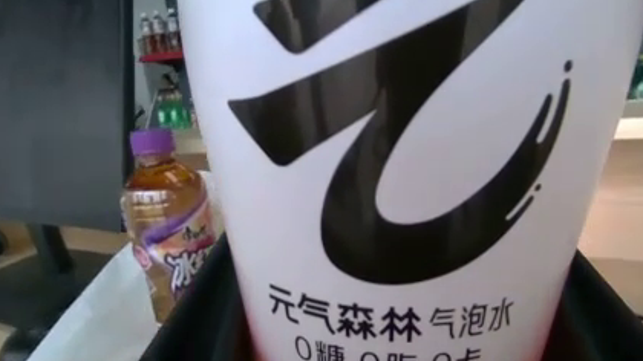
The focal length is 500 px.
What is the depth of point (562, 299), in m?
0.093
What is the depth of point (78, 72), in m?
0.534
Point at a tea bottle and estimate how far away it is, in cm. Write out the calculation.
Location: (164, 214)
Endpoints: (127, 232), (211, 212)
Apparent span = √((211 − 127)² + (232 − 212)²) = 86 px
Actual span ≈ 6.1 cm
Depth = focal length × actual span ÷ apparent span = 500 × 6.1 ÷ 86 = 35.5 cm
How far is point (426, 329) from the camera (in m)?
0.074
